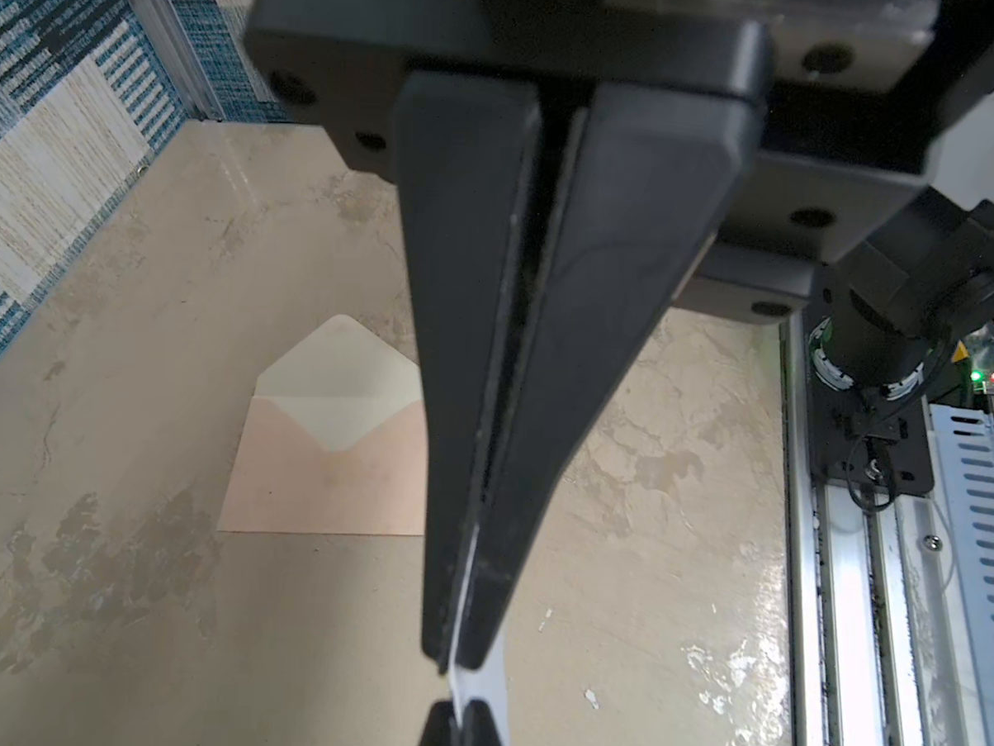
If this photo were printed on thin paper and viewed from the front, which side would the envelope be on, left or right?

left

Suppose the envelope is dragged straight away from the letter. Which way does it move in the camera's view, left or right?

left

